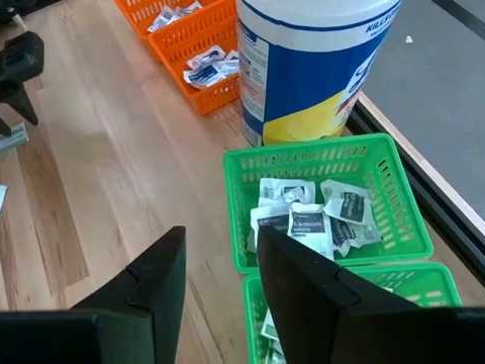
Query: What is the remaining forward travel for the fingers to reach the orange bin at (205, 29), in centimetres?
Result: 35.7 centimetres
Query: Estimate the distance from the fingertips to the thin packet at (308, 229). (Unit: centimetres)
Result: 21.4 centimetres
